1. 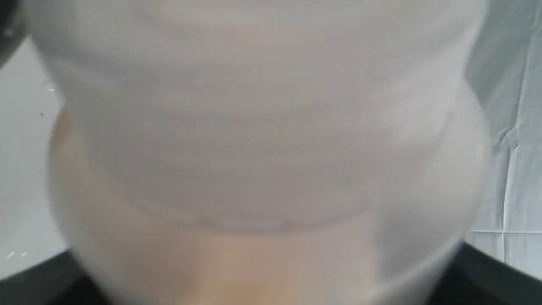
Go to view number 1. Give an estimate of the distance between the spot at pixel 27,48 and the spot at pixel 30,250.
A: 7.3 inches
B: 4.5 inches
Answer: B
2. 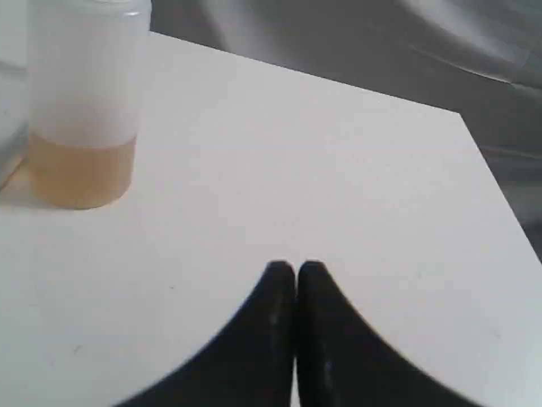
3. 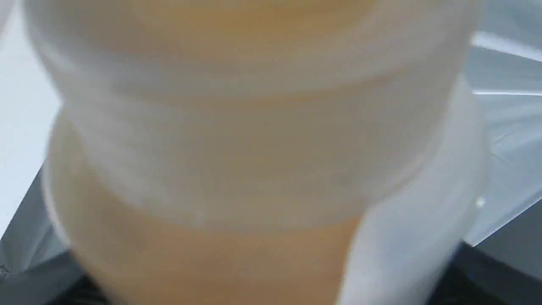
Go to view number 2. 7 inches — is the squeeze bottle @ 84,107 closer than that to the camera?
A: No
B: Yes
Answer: A
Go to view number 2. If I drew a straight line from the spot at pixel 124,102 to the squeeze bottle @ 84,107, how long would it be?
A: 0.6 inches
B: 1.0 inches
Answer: B
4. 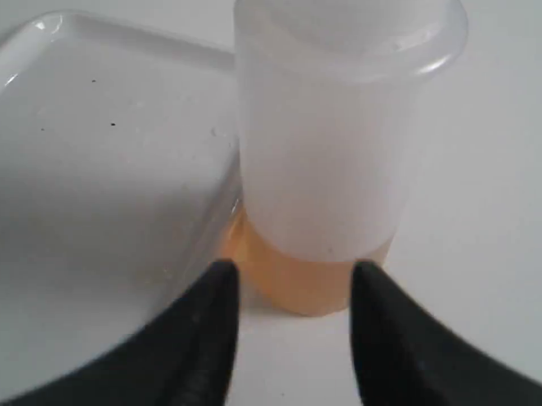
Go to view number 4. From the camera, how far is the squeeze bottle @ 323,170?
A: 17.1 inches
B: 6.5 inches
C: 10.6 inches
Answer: B
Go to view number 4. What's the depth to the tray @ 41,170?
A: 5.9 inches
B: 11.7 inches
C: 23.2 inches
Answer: B
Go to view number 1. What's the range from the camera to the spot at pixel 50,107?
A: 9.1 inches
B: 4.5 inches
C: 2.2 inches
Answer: A
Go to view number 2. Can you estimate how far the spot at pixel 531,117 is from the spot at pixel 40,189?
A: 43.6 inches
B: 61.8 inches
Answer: A
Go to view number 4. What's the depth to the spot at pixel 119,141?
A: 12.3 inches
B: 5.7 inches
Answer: A
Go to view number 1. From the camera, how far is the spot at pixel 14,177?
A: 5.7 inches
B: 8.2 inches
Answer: B
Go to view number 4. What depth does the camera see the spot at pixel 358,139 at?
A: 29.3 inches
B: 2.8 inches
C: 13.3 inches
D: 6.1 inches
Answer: D
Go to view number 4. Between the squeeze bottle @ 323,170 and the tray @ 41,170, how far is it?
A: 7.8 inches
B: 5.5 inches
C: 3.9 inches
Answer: A
